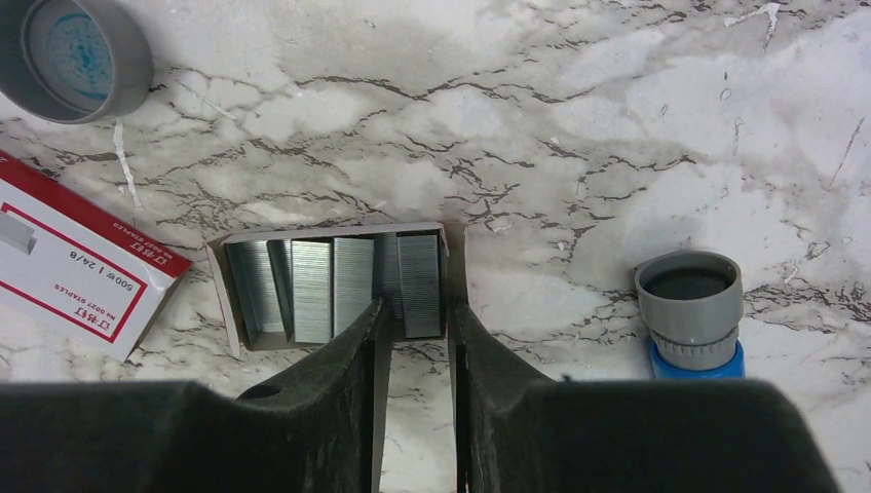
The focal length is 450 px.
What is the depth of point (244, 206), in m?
0.139
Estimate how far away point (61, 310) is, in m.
0.137
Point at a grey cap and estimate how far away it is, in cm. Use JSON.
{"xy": [687, 281], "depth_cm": 14.0}
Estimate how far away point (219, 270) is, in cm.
14.2
